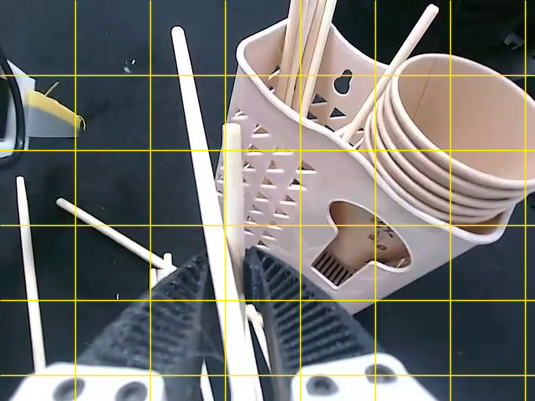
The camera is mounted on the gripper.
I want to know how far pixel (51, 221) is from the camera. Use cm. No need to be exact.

Estimated at 27 centimeters.

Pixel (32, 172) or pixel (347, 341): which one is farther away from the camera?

Pixel (32, 172) is the more distant one.

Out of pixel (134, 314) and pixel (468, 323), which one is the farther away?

It would be pixel (468, 323).

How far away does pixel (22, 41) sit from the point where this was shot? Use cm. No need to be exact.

It's roughly 34 centimeters from the lens.

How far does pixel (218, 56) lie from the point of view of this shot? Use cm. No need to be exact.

Roughly 39 centimeters.

